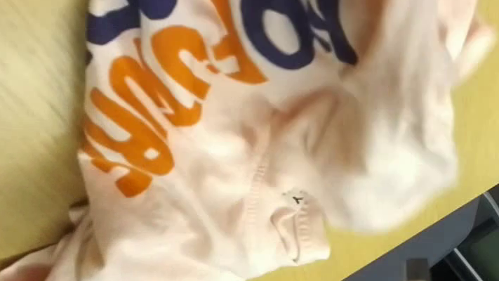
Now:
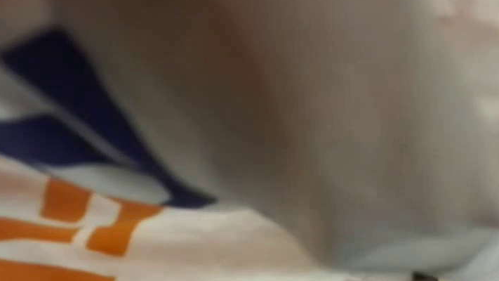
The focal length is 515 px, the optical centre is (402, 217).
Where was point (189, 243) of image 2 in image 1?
[274, 96]
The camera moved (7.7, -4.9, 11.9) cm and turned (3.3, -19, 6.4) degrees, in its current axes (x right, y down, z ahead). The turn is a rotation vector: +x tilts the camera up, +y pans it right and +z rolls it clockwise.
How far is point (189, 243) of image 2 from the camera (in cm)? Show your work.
Same point in image 1: (274, 96)
Lens distortion: small
Corrected for the turn = (274, 96) rotated by (-3.3, 19, -6.4) degrees = (437, 135)
Shift in x = 437 − 189 = 248 px
Pixels from centre = 437 − 402 = 35 px
Depth = (focal length × move right − pixels from centre × move ahead) / shift = (515 × 7.7 − 35 × 11.9) / 248 = (3965.5 − 416.5) / 248 = 3549 / 248 = 14.3 cm
